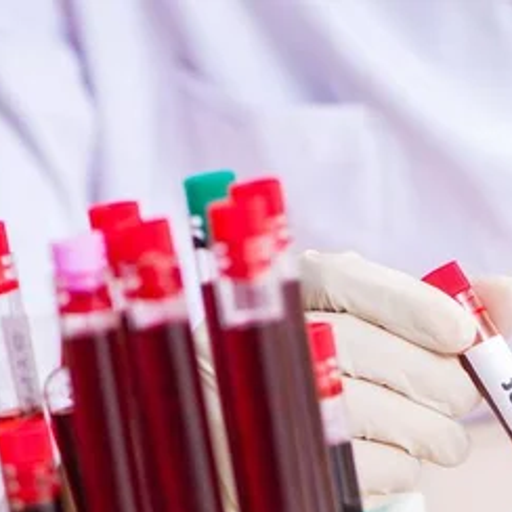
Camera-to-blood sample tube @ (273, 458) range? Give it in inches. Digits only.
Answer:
23.0
